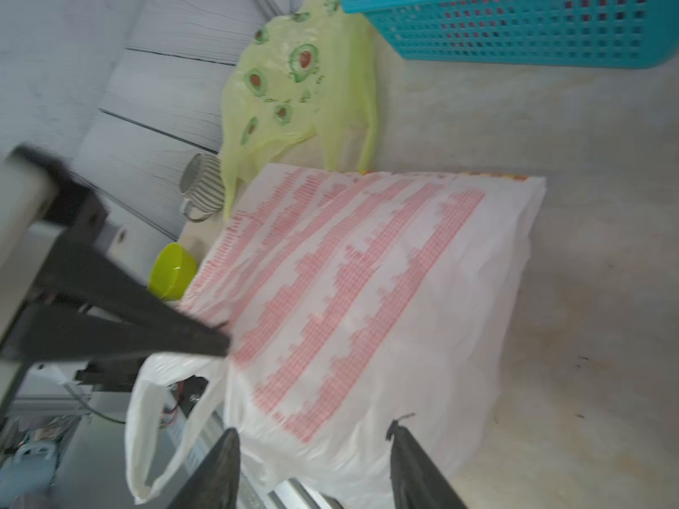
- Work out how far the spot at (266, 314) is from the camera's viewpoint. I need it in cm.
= 15.3
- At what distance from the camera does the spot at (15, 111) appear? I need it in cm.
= 50.3
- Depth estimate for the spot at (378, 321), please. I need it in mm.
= 148
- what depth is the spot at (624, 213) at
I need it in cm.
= 23.0
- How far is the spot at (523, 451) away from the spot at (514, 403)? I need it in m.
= 0.030
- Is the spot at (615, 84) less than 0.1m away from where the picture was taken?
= no
